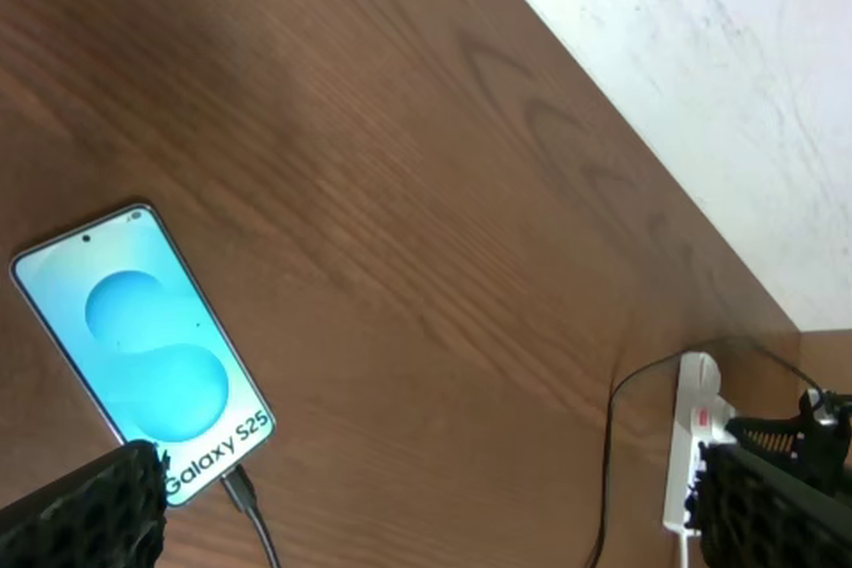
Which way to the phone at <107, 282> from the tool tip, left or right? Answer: Left
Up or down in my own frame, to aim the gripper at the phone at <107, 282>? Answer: Down
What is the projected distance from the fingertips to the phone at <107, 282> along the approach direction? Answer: Approximately 17.4 centimetres
